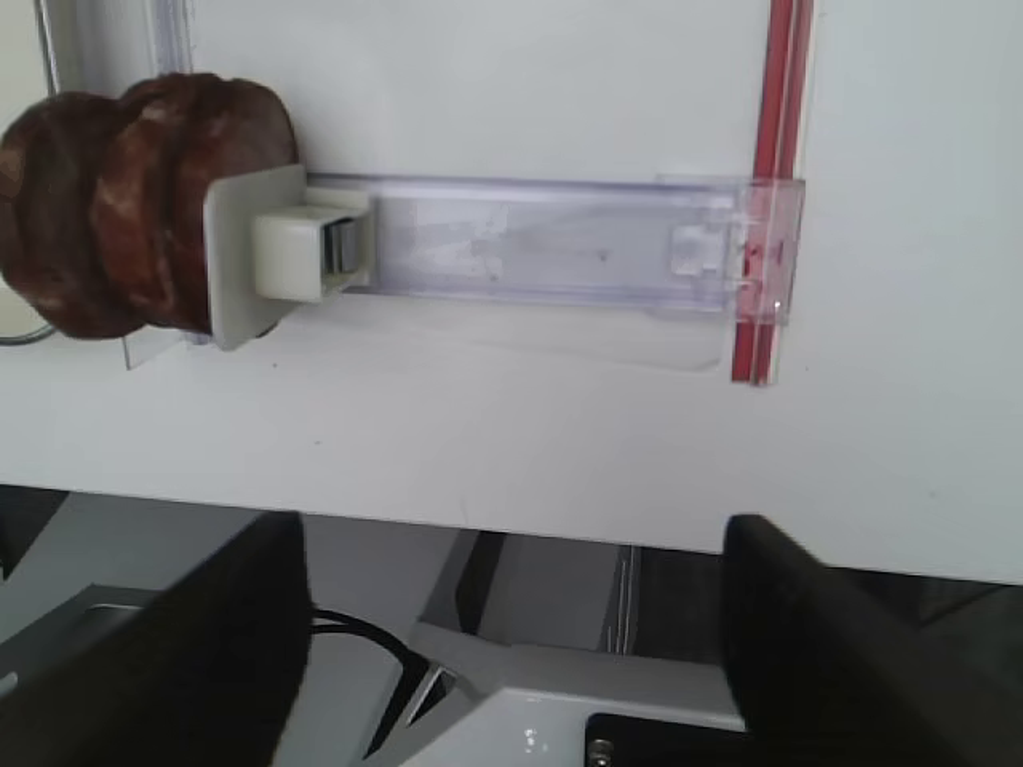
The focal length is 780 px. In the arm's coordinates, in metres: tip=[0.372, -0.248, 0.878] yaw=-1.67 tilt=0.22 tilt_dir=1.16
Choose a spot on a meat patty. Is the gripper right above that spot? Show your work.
Meat patty: at (55, 147)
Spot straight below the gripper: (596, 356)
Error right in the image: about -0.112 m
Error up in the image: about 0.058 m
Image right, in the arm's axes = (cos(yaw), sin(yaw)) = (cos(-1.67), sin(-1.67)) = (-0.099, -0.995)
Image up, in the arm's axes = (-sin(yaw), cos(yaw)) = (0.995, -0.099)
Move = error right * image right + error up * image up = -0.112 * (-0.099, -0.995) + 0.058 * (0.995, -0.099) = (0.069, 0.106) m
New position = tip + move = (0.372, -0.248) + (0.069, 0.106) = (0.441, -0.142) m
Distance to move = sqrt(0.069^2 + 0.106^2) = 0.126 m
Lined up (within 0.02 m)? 0.126 >= 0.02, so no
